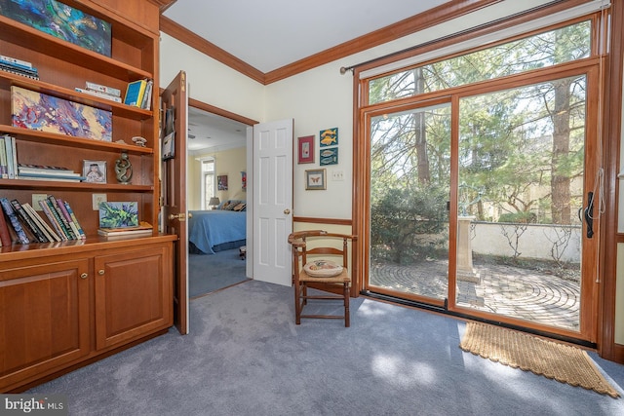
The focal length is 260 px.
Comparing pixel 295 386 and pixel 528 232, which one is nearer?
pixel 295 386

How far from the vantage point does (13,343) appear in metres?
1.32

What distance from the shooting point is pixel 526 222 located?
83.2 inches

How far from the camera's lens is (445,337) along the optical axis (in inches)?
78.6

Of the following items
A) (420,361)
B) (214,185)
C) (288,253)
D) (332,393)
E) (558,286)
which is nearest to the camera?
(332,393)

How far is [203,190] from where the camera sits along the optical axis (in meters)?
8.33

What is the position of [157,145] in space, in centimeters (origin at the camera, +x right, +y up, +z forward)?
(-119, 48, 197)

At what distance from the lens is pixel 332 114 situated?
2963mm

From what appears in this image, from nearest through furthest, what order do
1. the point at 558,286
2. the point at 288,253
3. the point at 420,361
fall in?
the point at 420,361 → the point at 558,286 → the point at 288,253

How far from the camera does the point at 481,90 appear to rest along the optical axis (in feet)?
7.16

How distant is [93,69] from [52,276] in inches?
59.3

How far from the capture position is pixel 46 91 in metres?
1.63

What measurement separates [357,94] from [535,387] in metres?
2.72

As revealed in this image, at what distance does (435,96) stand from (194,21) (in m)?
2.38

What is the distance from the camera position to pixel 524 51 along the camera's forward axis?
205cm

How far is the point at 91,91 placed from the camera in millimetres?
1825

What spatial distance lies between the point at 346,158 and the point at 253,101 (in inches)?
60.5

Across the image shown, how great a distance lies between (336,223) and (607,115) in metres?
2.25

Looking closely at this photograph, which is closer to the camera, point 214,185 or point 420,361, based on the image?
point 420,361

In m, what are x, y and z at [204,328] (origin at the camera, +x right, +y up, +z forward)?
(-0.89, -1.00, 2.12)

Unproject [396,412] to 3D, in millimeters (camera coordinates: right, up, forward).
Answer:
(425, -1032, 1295)

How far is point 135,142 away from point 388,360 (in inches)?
98.7

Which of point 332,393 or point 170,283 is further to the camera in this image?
point 170,283
